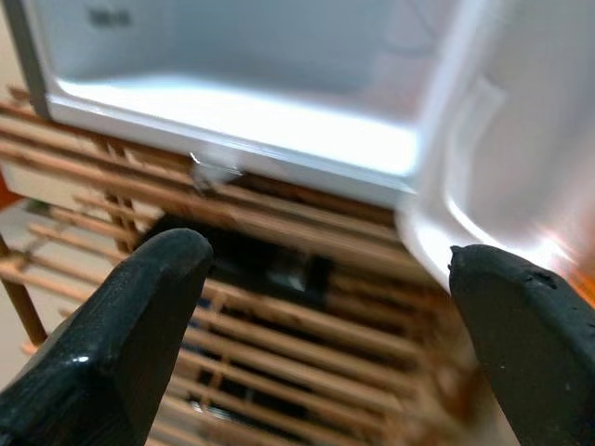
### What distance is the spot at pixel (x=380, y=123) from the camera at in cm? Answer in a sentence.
The camera sees the spot at pixel (x=380, y=123) at a depth of 38.4 cm.

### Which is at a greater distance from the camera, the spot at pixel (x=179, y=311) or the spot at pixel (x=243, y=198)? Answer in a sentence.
From the camera's viewpoint, the farther of the spot at pixel (x=179, y=311) and the spot at pixel (x=243, y=198) is the spot at pixel (x=243, y=198).

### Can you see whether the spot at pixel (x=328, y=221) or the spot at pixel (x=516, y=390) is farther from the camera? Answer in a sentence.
Between the spot at pixel (x=328, y=221) and the spot at pixel (x=516, y=390), the object deeper in the scene is the spot at pixel (x=328, y=221).

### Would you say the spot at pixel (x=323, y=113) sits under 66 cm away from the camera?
Yep.

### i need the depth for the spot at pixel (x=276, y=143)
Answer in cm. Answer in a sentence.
The photo places the spot at pixel (x=276, y=143) at a depth of 33.7 cm.

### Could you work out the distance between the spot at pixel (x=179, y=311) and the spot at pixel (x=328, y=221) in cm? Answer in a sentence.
distance from the spot at pixel (x=179, y=311) to the spot at pixel (x=328, y=221) is roughly 27.0 cm

